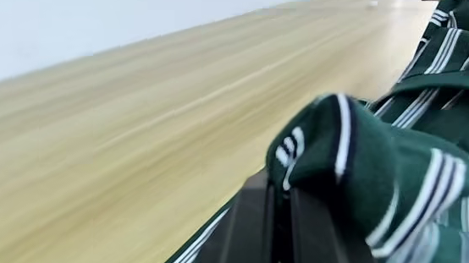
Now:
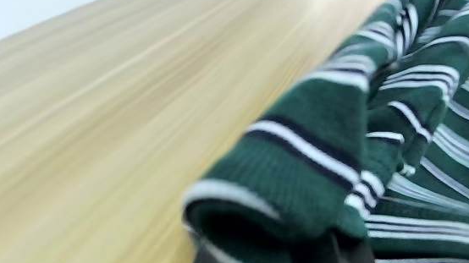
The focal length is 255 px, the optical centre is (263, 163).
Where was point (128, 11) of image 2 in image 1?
[233, 44]
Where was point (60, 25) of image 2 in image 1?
[178, 48]
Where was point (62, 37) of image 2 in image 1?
[179, 59]
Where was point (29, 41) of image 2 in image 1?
[152, 58]
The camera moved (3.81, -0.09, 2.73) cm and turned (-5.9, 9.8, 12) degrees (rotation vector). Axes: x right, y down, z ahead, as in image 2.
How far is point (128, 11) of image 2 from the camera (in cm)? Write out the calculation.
Match in image 1: (233, 44)
Lens distortion: small
Corrected for the turn = (233, 44) rotated by (5.9, -9.8, -12) degrees = (155, 19)
Disparity in x = 155 - 128 = 27 px
Pixels from centre = 155 - 263 = -108 px
Depth = (focal length × move right - pixels from centre × move ahead) / disparity = (255 × 3.81 - (-108) × 2.73) / 27 = (971.55 - (-294.84)) / 27 = 1266.39 / 27 = 46.9 cm
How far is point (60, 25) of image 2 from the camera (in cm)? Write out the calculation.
Match in image 1: (178, 48)
Lens distortion: small
Corrected for the turn = (178, 48) rotated by (5.9, -9.8, -12) degrees = (91, 31)
Disparity in x = 91 - 60 = 31 px
Pixels from centre = 91 - 263 = -172 px
Depth = (focal length × move right - pixels from centre × move ahead) / disparity = (255 × 3.81 - (-172) × 2.73) / 31 = (971.55 - (-469.56)) / 31 = 1441.11 / 31 = 46.5 cm
